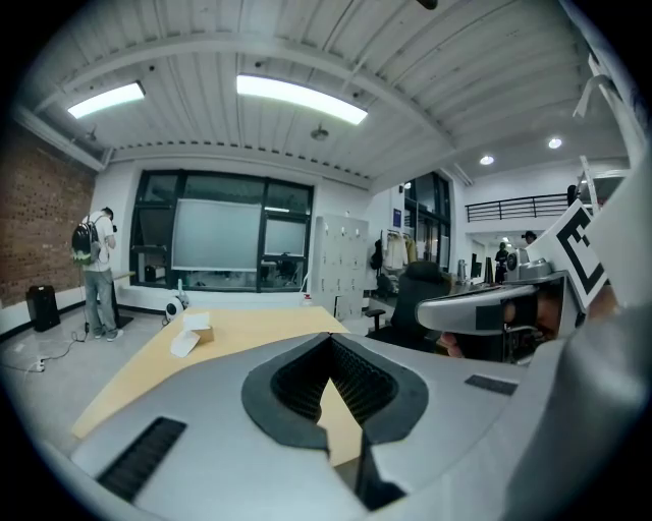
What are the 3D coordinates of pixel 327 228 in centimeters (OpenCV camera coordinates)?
(-2.5, -49.3, 242.1)

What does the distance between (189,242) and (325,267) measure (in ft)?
8.123

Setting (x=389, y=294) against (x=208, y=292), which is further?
(x=389, y=294)

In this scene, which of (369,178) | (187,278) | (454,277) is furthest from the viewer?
(454,277)

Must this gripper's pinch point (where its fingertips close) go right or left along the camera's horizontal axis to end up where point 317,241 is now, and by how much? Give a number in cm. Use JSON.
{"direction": "left", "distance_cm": 20.8}

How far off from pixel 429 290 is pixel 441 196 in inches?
246.05

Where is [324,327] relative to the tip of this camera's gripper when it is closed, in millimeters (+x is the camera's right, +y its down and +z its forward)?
(-35, 345, 744)

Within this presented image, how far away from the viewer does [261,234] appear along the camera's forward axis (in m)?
2.690

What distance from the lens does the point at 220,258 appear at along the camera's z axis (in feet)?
8.048

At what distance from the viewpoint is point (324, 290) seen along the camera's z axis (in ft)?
8.058

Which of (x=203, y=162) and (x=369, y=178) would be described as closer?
(x=203, y=162)

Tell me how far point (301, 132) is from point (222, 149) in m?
1.377

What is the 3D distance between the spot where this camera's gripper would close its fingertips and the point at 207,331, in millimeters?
722

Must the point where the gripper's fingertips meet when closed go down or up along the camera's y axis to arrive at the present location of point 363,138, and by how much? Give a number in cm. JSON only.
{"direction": "up", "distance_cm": 183.8}

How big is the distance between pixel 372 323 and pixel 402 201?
314.4 centimetres

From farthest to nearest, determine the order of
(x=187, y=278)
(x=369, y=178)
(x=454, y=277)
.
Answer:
(x=454, y=277) → (x=369, y=178) → (x=187, y=278)

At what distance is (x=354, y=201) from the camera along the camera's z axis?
3130 mm

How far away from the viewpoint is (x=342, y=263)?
2565 millimetres

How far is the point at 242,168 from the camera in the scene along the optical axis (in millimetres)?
2307

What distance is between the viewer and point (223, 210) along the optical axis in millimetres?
2420

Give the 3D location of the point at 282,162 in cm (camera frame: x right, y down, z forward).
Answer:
(-81.8, -171.4, 239.0)

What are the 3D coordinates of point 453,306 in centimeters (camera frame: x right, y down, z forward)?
(9.9, 3.8, 10.0)

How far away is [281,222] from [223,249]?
1.200 metres

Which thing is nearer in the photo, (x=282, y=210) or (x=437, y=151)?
(x=437, y=151)

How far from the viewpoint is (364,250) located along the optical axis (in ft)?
8.952

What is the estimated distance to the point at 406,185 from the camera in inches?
169.10

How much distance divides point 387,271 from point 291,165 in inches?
117.60
